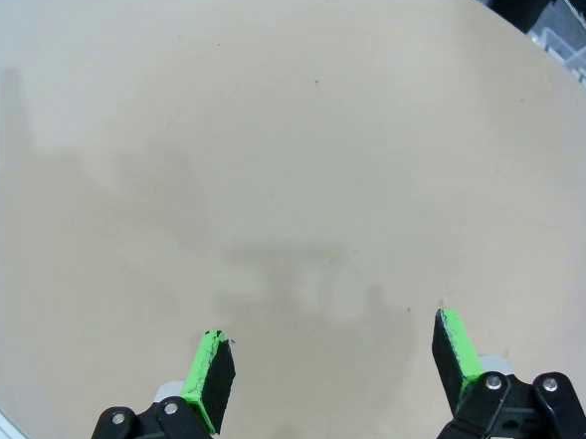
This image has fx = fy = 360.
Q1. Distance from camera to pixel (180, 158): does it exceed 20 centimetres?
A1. yes

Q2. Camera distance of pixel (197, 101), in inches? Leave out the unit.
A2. 10

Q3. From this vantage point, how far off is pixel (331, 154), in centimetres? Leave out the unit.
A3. 26

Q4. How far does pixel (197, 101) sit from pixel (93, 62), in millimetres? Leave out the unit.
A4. 116

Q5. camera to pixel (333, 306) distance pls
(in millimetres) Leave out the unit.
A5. 242

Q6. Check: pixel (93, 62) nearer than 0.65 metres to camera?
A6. yes

